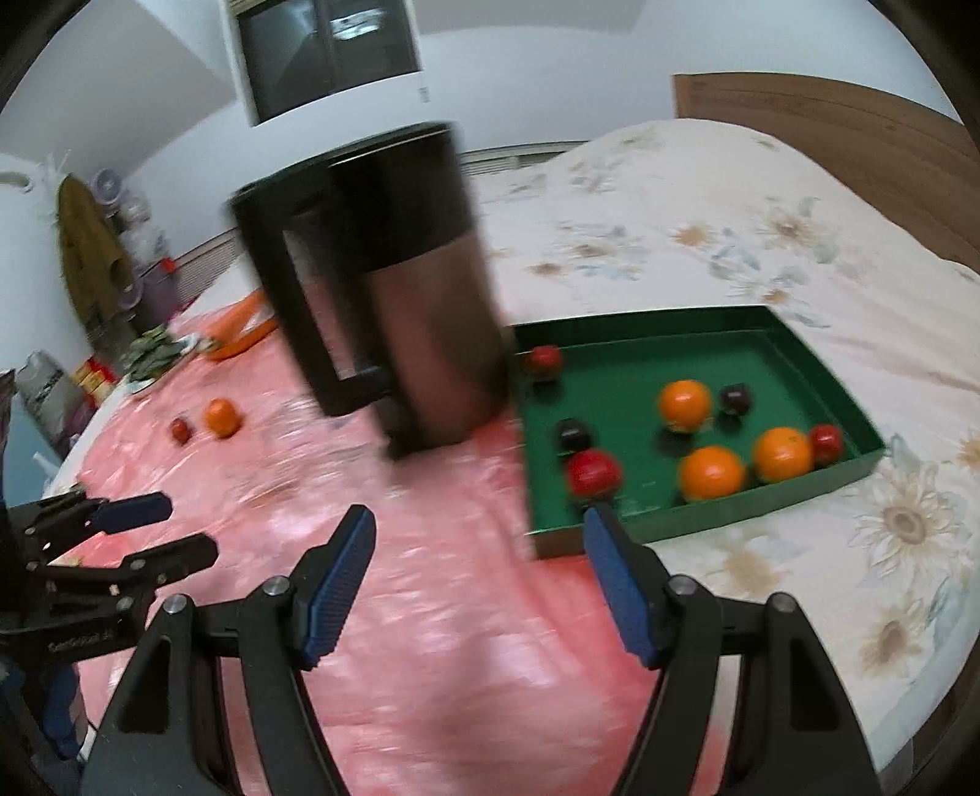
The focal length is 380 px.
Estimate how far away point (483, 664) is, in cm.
14.9
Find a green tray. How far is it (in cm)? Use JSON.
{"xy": [620, 360], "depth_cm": 33.5}
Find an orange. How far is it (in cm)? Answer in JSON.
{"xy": [712, 471], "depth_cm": 19.3}
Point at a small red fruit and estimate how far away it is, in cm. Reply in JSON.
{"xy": [542, 363], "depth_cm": 31.3}
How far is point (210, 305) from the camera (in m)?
0.767
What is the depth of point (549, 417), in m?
0.298
